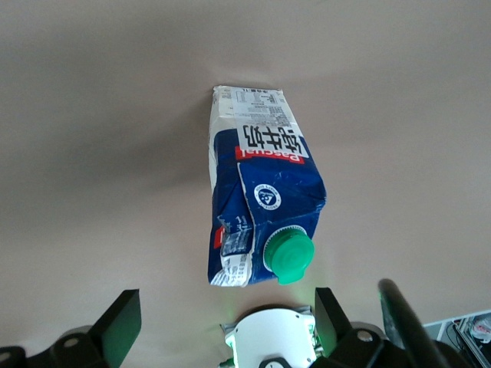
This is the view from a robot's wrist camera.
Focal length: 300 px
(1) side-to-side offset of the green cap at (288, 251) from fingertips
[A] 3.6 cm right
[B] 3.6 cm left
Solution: [A] 3.6 cm right
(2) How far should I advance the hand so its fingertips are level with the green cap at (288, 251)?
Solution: 1.7 cm
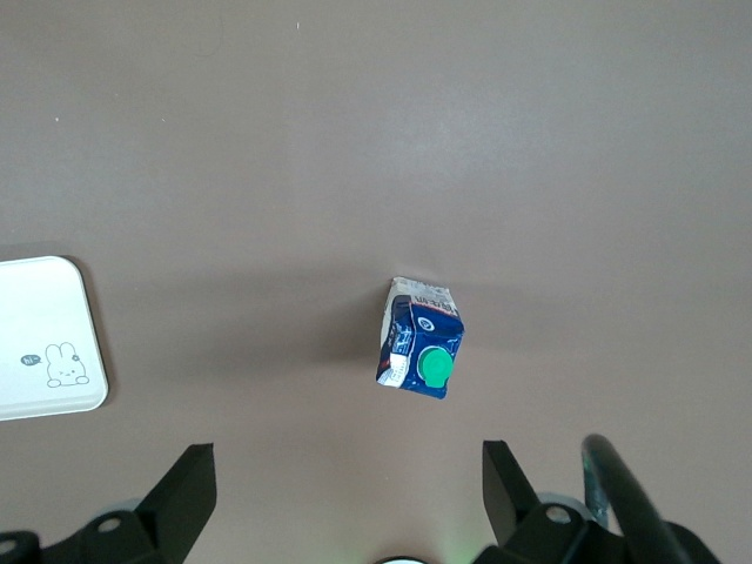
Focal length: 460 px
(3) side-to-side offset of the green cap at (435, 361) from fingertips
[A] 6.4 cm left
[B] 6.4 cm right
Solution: [B] 6.4 cm right
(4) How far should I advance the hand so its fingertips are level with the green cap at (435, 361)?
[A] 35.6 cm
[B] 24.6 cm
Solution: [B] 24.6 cm
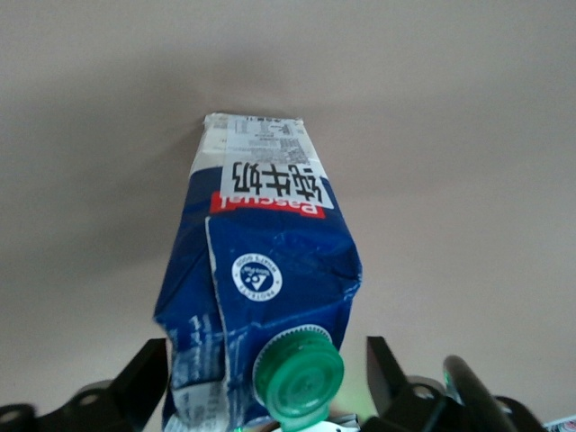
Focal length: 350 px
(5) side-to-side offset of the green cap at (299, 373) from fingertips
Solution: 1.3 cm right
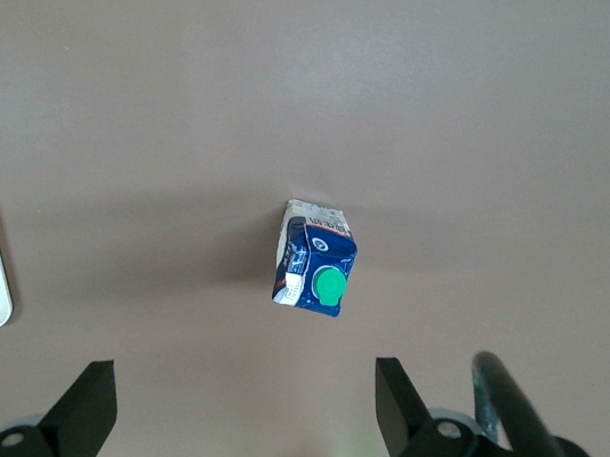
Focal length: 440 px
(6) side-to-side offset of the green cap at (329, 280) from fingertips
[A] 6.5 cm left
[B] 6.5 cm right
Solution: [B] 6.5 cm right
